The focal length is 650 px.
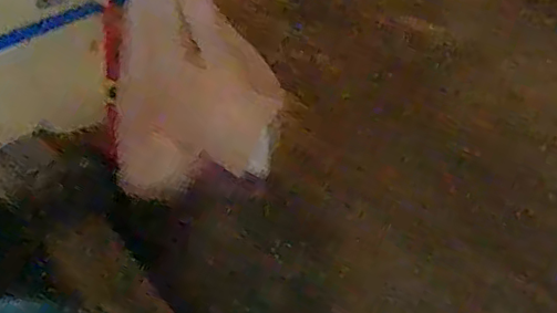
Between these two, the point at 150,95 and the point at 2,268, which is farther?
the point at 150,95

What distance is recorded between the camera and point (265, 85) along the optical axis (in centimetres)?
158.9

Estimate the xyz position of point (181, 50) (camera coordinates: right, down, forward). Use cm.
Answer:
(-21.8, -23.8, 141.6)

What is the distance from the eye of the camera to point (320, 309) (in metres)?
1.210

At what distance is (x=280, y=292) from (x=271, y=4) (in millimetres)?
704

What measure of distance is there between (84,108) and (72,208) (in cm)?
39.2

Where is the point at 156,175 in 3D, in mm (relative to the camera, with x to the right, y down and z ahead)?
(-286, 41, 1500)

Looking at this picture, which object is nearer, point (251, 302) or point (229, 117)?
point (251, 302)

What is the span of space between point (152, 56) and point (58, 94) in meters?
0.278

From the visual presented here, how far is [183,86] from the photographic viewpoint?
56.75 inches

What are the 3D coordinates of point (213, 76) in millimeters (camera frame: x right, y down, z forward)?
(-154, -188, 1494)

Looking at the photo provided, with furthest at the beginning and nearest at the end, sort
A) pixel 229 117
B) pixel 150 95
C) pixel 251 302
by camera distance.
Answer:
pixel 229 117
pixel 150 95
pixel 251 302

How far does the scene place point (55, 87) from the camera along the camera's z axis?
1.505m

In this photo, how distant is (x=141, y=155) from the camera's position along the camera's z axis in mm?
1449

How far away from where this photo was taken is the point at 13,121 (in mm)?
1427

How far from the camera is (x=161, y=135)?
146.3 cm

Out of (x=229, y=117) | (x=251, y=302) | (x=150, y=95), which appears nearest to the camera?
(x=251, y=302)

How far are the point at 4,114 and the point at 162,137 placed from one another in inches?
13.87

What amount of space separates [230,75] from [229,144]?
0.199 meters

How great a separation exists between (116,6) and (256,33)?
364 mm

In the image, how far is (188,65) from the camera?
143.5 cm

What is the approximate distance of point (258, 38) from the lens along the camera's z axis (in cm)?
155.1
